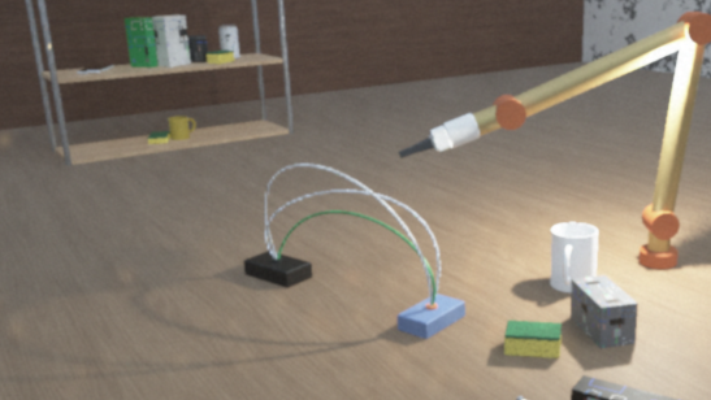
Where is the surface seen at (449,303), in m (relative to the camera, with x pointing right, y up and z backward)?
(0.169, -0.187, -1.433)

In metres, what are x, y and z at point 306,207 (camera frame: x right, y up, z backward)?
(-0.130, -0.020, -2.169)

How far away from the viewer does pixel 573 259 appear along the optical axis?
149.7 cm

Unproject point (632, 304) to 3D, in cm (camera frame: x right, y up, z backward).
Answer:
(45.5, -17.2, -127.6)

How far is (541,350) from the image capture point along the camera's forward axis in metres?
1.27

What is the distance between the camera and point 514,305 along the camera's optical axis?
1477 mm

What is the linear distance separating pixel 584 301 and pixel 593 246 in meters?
0.19

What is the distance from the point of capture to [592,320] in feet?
4.31

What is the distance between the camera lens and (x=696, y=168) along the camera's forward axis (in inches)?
92.29

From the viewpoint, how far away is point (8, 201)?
7.789 feet

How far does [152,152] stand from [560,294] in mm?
1803

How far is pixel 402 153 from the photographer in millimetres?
1571

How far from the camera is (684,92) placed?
4.944 feet

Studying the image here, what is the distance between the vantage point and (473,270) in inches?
65.29

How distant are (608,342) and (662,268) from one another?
381mm
